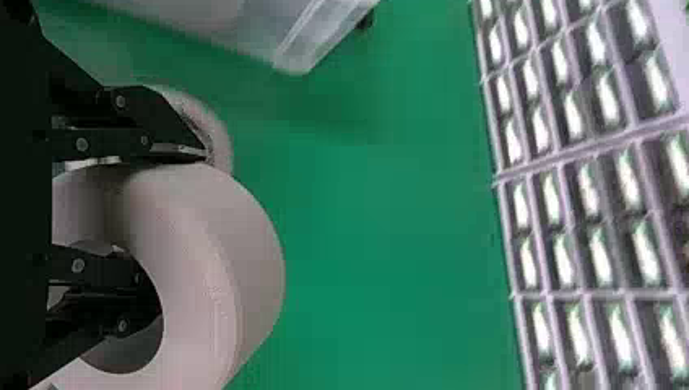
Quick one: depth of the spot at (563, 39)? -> 17.9 inches
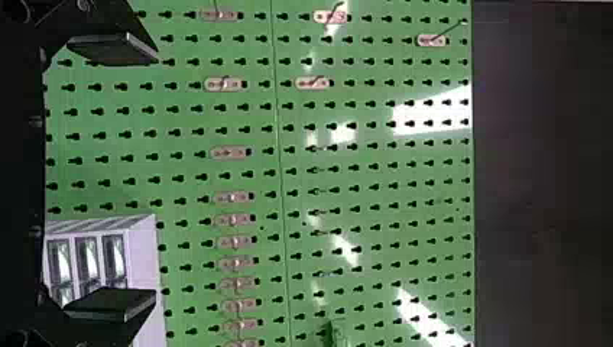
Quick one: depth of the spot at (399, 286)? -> 30.8 inches
